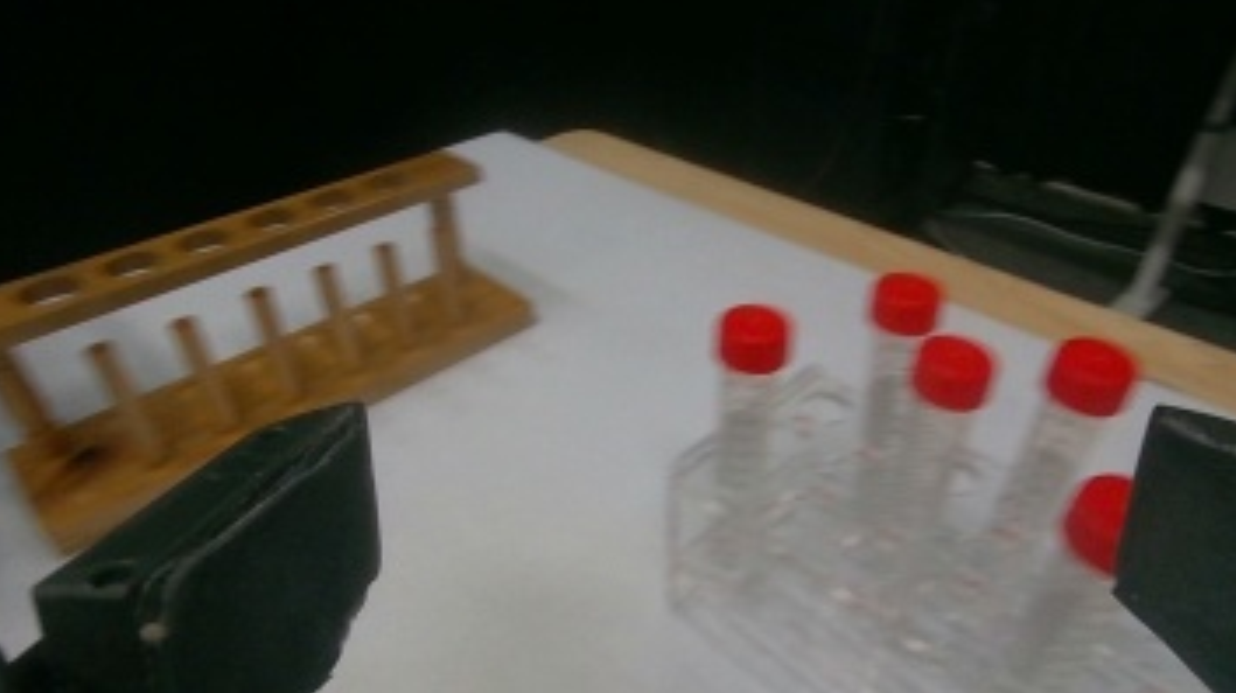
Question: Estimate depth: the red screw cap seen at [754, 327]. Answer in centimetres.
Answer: 20.3

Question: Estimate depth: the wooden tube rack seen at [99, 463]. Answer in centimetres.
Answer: 32.1

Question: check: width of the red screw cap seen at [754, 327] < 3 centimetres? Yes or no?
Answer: yes

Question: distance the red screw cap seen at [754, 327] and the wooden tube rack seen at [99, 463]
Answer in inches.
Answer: 11.6

